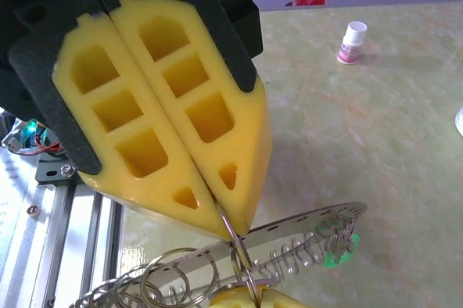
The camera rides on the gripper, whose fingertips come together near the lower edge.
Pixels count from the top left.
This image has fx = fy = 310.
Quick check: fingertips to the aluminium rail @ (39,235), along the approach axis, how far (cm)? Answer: 17.4
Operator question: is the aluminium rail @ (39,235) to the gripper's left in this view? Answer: yes
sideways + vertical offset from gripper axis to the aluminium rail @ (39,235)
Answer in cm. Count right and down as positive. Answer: [-20.6, 9.1]
